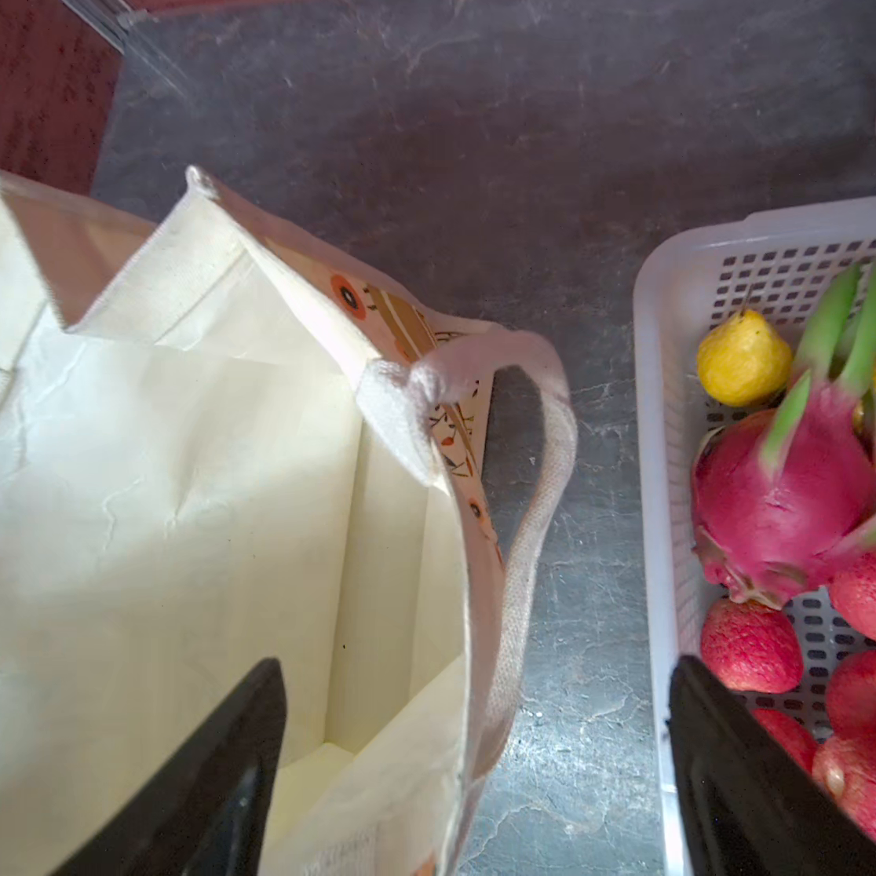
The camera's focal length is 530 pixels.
Measuring distance in pixels from the image's bottom edge, which of the yellow fruit located at x=742, y=351 or the dragon fruit located at x=790, y=517 is farther? The yellow fruit.
Relative to the yellow fruit located at x=742, y=351, is the camera's pointing error a leftward one? Yes.
Would swinging the camera left bring the yellow fruit located at x=742, y=351 closer to the middle of the image? No.
